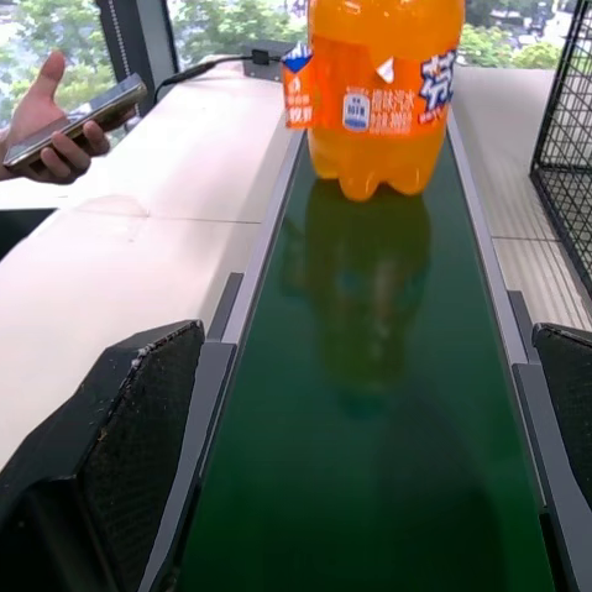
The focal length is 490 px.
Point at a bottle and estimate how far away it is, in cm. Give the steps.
Pixel: (386, 100)
Edge pixels: (286, 100), (449, 100)
Size in the image = 449 - 286 = 163 px
Real size: about 7.4 cm
Depth = focal length * real size / size in the image = 490 * 7.4 / 163 = 22.2 cm
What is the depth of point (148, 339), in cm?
8.2
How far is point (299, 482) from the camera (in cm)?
13.0
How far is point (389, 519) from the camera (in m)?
0.12
